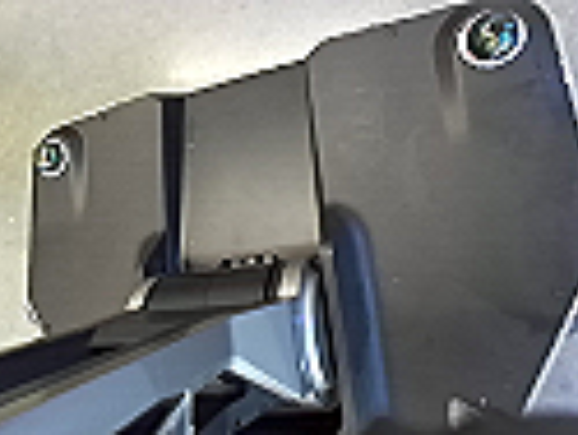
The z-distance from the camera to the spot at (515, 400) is 0.350 m.
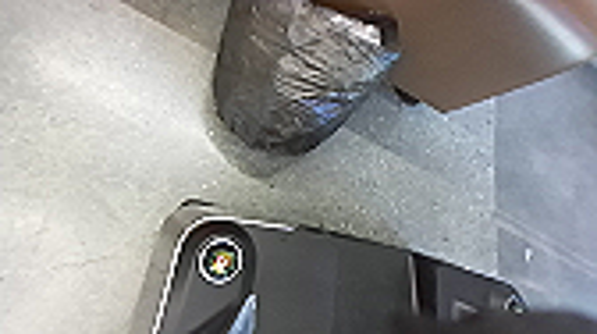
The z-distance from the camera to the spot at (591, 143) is 1.377 m.
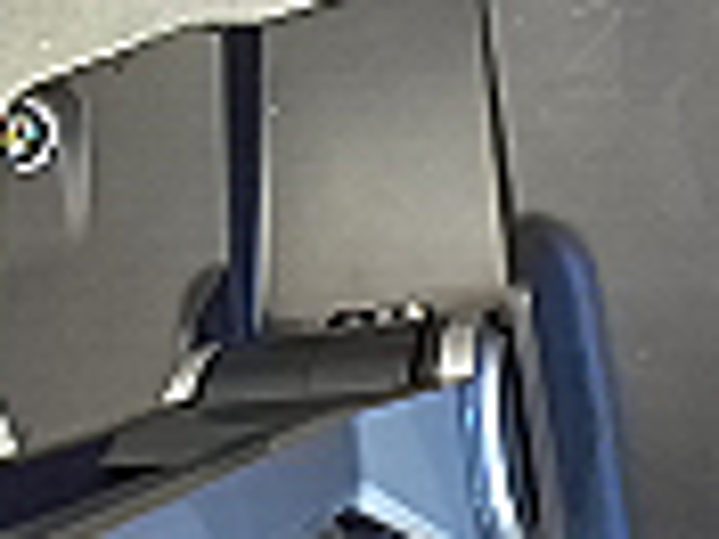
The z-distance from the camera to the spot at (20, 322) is 0.574 m.
